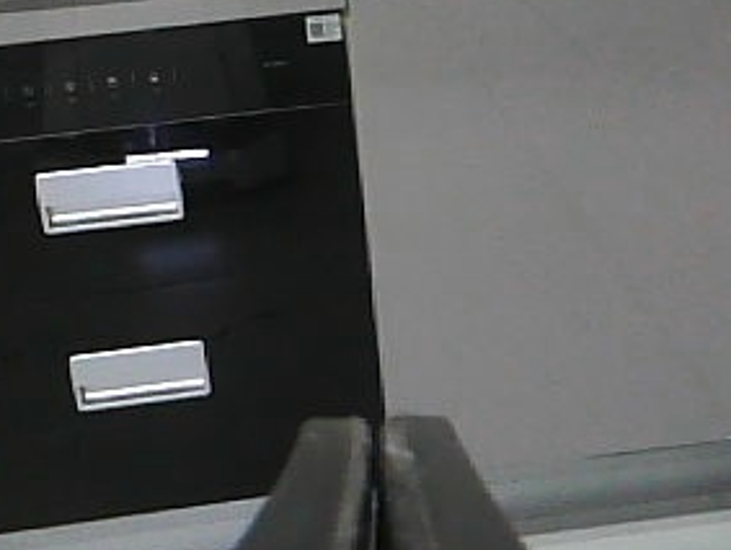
Between pixel (492,200) and pixel (497,396), how far is it?
A) 27 centimetres
B) 19 centimetres
A
Please tell me the depth of pixel (535,29) as seen from the camera.
A) 147 centimetres
B) 213 centimetres
A
How far does the camera sit from pixel (497,396)?
A) 167 centimetres
B) 77 centimetres
C) 361 centimetres
D) 36 centimetres
A
What's the range from the camera to pixel (492,200)?
A) 156 centimetres
B) 79 centimetres
A
Tell me if pixel (450,89) is beyond 300 centimetres from the camera.
A) No
B) Yes
A
What is the direct line distance between pixel (525,287) and pixel (701,238)?
A) 23 centimetres
B) 12 centimetres
A
Give an estimate of the distance between pixel (696,163) and pixel (450,89).
A) 32 centimetres
B) 17 centimetres
C) 9 centimetres
A
Depth estimate for pixel (525,287), please.
A) 340 centimetres
B) 161 centimetres
C) 234 centimetres
B
